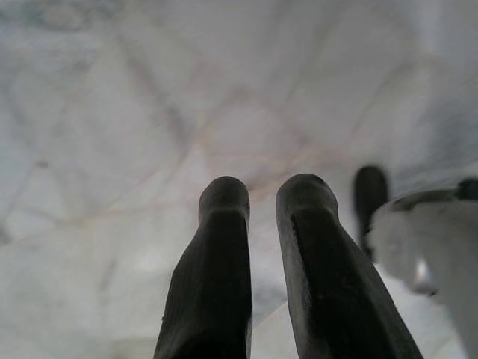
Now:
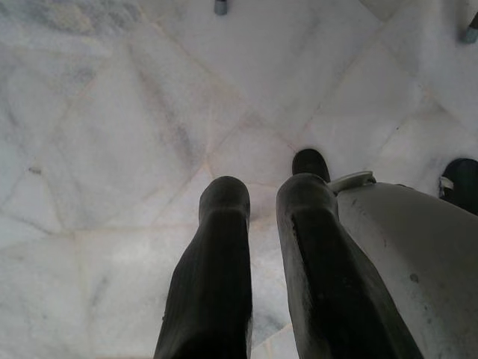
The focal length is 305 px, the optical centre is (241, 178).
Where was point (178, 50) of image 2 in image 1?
[163, 34]
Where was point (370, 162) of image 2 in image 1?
[360, 123]
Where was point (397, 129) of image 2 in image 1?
[384, 85]
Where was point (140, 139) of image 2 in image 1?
[134, 123]
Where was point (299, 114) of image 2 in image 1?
[283, 82]
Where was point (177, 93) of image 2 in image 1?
[165, 75]
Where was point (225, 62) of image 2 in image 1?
[208, 40]
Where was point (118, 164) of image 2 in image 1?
[116, 150]
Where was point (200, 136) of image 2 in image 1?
[190, 114]
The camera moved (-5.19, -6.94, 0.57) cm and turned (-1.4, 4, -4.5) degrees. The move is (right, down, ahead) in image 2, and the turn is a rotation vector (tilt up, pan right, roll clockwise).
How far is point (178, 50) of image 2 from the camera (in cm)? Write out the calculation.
Same point in image 1: (163, 34)
Lens distortion: small
Corrected for the turn = (163, 34) rotated by (1.4, -4, 4.5) degrees = (151, 15)
Shift in y = 15 - 50 = -35 px
Pixels from centre = 15 - 178 = -163 px
Depth = (focal length * move down - pixels from centre * move ahead) / shift = (305 * (-6.94) - (-163) * 0.57) / (-35) = (-2116.7 - (-92.91)) / (-35) = -2023.79 / (-35) = 57.8 cm
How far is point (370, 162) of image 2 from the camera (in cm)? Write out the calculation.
Same point in image 1: (360, 123)
Lens distortion: small
Corrected for the turn = (360, 123) rotated by (1.4, -4, 4.5) degrees = (341, 125)
Shift in y = 125 - 162 = -37 px
Pixels from centre = 125 - 178 = -53 px
Depth = (focal length * move down - pixels from centre * move ahead) / shift = (305 * (-6.94) - (-53) * 0.57) / (-37) = (-2116.7 - (-30.21)) / (-37) = -2086.49 / (-37) = 56.4 cm
